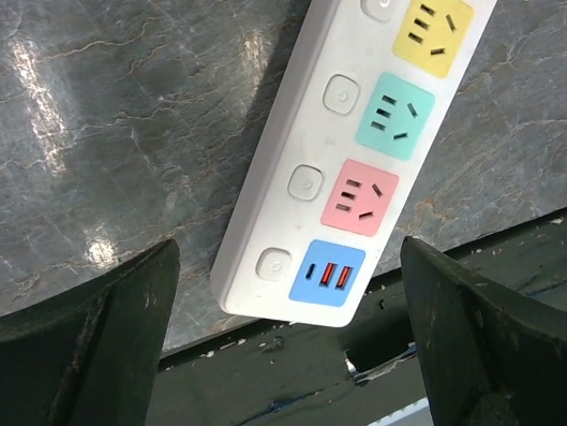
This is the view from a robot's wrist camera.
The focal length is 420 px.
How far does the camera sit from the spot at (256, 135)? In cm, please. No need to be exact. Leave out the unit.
21
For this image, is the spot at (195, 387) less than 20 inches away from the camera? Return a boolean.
true
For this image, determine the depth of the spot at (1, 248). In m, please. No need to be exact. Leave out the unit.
0.19
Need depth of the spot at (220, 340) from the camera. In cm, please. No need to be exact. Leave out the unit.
25
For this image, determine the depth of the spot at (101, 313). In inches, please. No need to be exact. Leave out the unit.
4
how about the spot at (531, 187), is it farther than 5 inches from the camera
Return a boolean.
true
